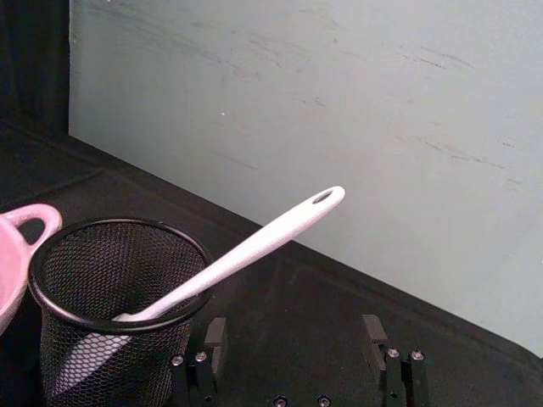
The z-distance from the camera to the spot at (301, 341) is 30 cm.
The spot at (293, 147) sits 72 cm from the camera.
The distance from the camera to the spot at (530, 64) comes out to 54 cm.
